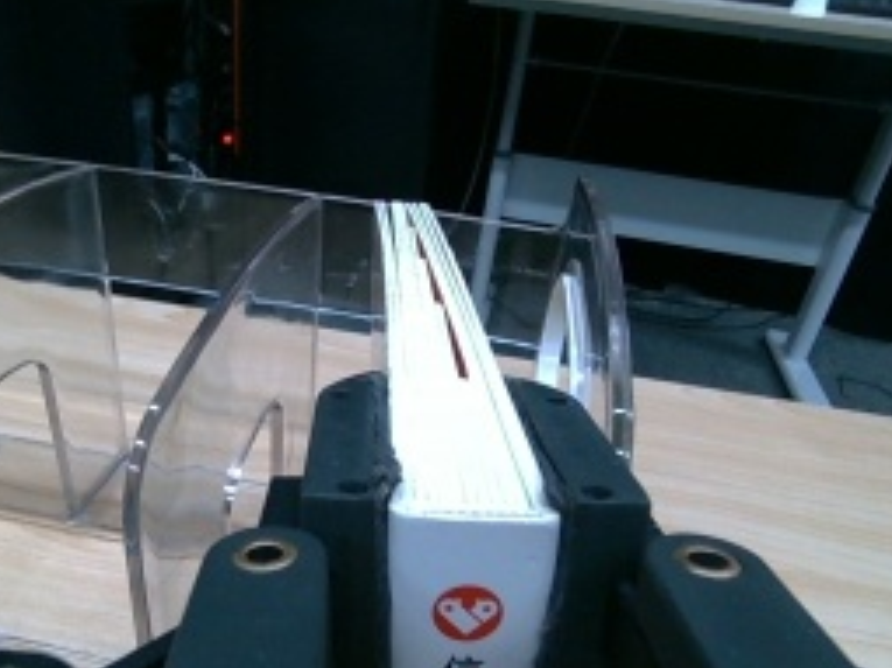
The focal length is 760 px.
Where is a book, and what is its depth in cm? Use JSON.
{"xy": [470, 515], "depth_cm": 7.5}
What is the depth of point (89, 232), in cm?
24.9
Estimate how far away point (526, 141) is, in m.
1.68
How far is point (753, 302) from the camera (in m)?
1.95
